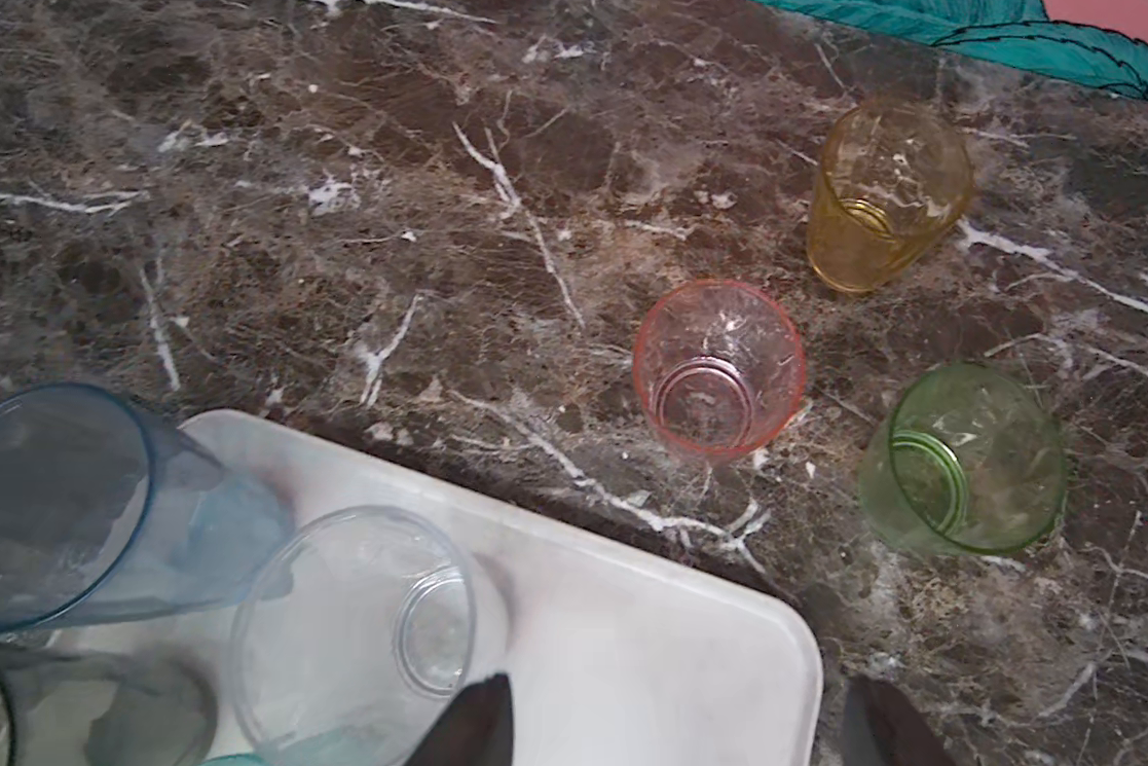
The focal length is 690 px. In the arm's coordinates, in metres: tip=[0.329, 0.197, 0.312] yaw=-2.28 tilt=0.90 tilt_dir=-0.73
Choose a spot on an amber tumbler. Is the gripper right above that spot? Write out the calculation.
Amber tumbler: pixel (896, 179)
Going straight down, the gripper lands at: (652, 677)
Error right in the picture ~ 0.145 m
Error up in the picture ~ 0.251 m
Picture right, in the arm's axes = (cos(yaw), sin(yaw)) = (cos(-2.28), sin(-2.28)) = (-0.651, -0.759)
Picture up, in the arm's axes = (-sin(yaw), cos(yaw)) = (0.759, -0.651)
Move = error right * picture right + error up * picture up = 0.145 * (-0.651, -0.759) + 0.251 * (0.759, -0.651) = (0.096, -0.273) m
Target = tip + move = (0.329, 0.197) + (0.096, -0.273) = (0.425, -0.076) m
Length of the move = sqrt(0.096**2 + (-0.273)**2) = 0.289 m
Lined up (within 0.02 m)? 0.289 >= 0.02, so no
